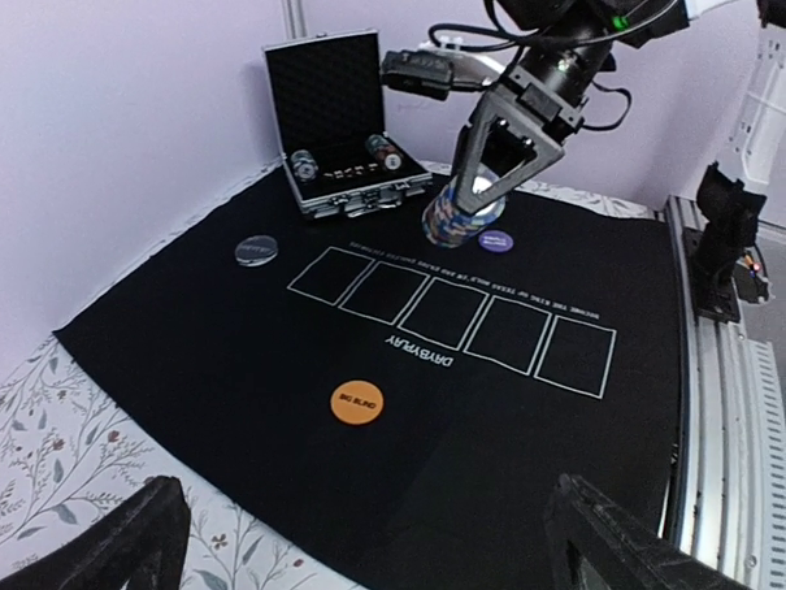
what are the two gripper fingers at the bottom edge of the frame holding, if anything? nothing, they're empty
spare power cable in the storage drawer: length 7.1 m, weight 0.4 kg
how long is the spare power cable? 7.1 m
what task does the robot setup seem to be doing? Moving poker chips between the open case and the poker mat.
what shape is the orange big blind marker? round, flat disc
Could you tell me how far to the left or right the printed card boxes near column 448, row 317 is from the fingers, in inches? 3.5 to the right
